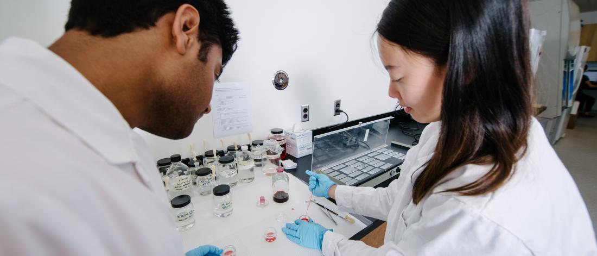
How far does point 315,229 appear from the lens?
30.5 inches

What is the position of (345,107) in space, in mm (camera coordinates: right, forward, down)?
(357, 1797, -153)

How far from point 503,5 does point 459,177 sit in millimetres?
375

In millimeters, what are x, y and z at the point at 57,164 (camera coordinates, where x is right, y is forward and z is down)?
(-300, 294, 46)

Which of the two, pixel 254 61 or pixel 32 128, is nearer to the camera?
pixel 32 128

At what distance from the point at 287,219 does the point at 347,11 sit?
142 cm

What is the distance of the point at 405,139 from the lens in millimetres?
1694

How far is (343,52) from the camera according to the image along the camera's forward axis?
168 centimetres

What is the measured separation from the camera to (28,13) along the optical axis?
2.62 feet

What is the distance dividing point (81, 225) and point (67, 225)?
0.02 metres

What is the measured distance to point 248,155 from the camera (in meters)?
1.18

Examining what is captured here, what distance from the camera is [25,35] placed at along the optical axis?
0.81 meters

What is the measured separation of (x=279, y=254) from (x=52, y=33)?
1.11m

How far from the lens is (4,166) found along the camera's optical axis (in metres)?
0.25

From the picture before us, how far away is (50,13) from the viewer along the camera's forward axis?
0.83 metres

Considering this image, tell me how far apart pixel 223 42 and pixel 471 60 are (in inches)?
23.2

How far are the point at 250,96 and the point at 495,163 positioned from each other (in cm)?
110

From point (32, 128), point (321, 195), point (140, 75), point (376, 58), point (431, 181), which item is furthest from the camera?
point (376, 58)

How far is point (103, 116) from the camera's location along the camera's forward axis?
0.40m

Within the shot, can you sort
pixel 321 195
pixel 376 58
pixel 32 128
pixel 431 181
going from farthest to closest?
pixel 376 58, pixel 321 195, pixel 431 181, pixel 32 128

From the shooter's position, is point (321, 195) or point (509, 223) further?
point (321, 195)

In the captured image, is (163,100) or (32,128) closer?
(32,128)

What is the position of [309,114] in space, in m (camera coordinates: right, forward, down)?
(0.07, 1.61, -0.09)
